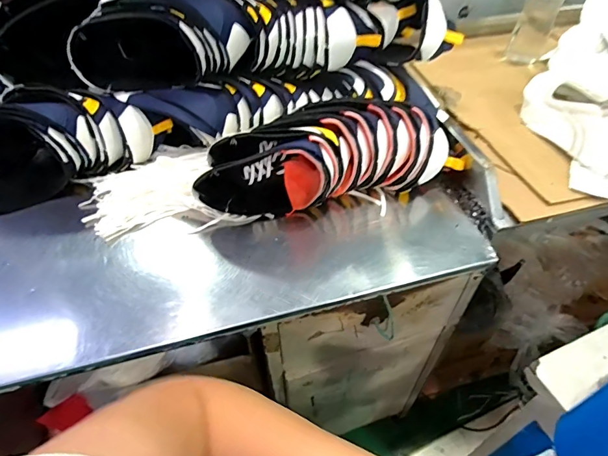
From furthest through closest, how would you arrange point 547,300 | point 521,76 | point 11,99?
point 547,300
point 521,76
point 11,99

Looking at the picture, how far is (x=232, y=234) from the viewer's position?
26.34 inches

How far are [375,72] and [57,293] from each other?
663 mm

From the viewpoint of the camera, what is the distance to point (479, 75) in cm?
98.5

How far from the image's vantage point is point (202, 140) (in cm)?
73.7

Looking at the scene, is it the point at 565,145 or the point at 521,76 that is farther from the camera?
the point at 521,76

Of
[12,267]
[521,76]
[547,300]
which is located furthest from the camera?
[547,300]

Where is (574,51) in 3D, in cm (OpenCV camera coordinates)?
(54.3, -35.4, 79.8)

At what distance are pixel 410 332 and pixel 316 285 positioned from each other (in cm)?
27.3

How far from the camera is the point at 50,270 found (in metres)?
0.612

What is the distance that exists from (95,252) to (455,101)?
0.782 meters

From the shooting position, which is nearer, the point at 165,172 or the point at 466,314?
the point at 165,172

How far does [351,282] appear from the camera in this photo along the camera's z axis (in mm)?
600

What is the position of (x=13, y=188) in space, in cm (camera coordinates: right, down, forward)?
(-53.4, -7.2, 73.1)

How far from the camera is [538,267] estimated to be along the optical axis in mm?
1423

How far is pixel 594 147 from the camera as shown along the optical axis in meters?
0.717

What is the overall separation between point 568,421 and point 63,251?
0.709 meters

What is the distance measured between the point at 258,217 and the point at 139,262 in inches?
8.15

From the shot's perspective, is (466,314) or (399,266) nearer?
(399,266)

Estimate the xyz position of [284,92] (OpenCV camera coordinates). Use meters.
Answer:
(-0.035, -0.249, 0.733)

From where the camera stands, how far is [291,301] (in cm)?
56.8

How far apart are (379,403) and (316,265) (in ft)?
1.835

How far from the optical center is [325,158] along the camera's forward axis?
1.992 feet
